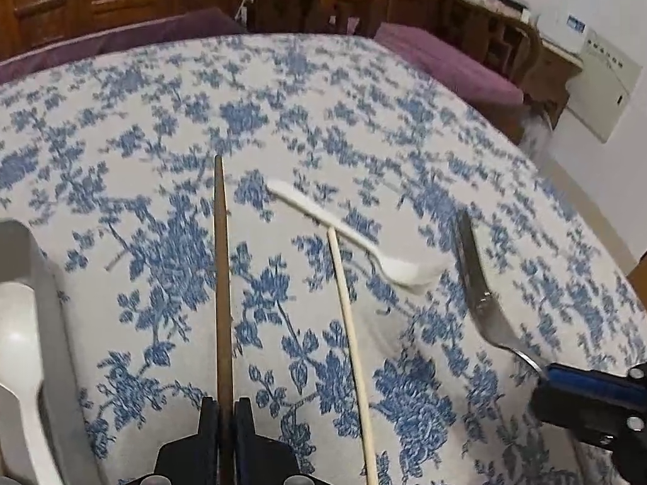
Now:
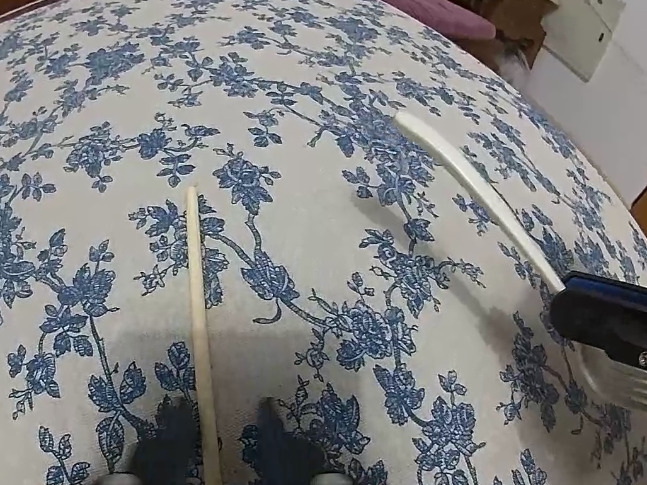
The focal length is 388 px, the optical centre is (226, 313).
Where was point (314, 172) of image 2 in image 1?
[401, 227]
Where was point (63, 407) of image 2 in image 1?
[265, 354]
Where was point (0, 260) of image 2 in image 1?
[197, 257]
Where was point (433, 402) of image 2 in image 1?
[474, 367]
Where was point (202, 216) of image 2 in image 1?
[340, 248]
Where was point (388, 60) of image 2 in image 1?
[442, 141]
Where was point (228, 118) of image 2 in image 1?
[343, 181]
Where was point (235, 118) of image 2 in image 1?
[348, 182]
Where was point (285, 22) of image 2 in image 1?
[366, 101]
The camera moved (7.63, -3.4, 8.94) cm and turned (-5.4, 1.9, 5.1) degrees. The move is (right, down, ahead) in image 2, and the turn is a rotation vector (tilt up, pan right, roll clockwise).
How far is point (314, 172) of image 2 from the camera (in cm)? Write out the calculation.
In image 1: (401, 227)
Lens distortion: too large to triangulate
Depth by eye ≈ 18.6 cm
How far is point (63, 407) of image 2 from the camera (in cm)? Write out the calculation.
In image 1: (265, 354)
Lens distortion: too large to triangulate
Depth by eye ≈ 13.1 cm
